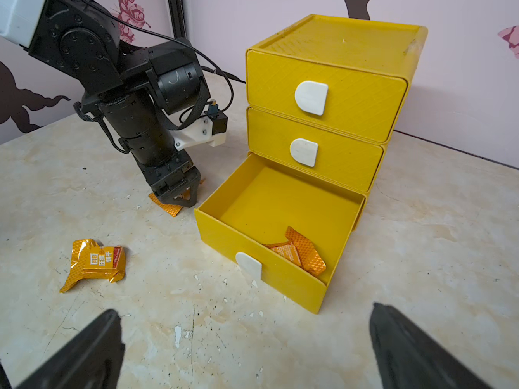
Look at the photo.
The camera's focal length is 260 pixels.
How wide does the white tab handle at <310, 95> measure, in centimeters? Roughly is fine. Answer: 4 centimeters
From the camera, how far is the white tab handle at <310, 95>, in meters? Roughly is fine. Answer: 0.31 meters
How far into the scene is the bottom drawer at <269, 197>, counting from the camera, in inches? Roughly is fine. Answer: 18 inches
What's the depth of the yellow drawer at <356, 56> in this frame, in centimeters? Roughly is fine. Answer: 31 centimeters
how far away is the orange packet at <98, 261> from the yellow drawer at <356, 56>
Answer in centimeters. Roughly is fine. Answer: 41 centimeters
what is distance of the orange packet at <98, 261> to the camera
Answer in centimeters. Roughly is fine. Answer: 35 centimeters
